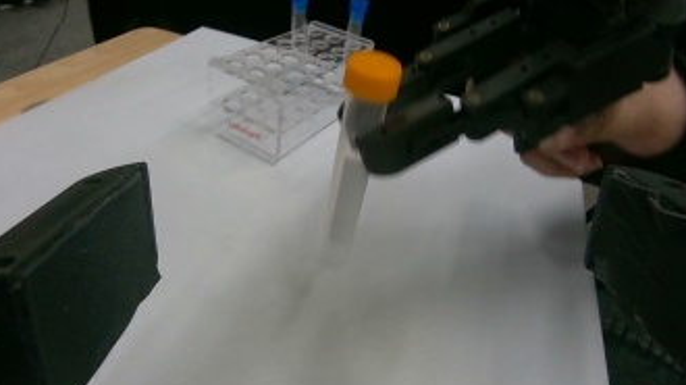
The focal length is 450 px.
Q1. Give your best guess for how wide the orange cap at (373, 75) is.
[A] 0.8 in [B] 0.4 in
A1. [A] 0.8 in

Q2. Depth reading at the orange cap at (373, 75)?
[A] 4.5 in [B] 9.3 in [C] 13.3 in [D] 6.5 in
A2. [D] 6.5 in

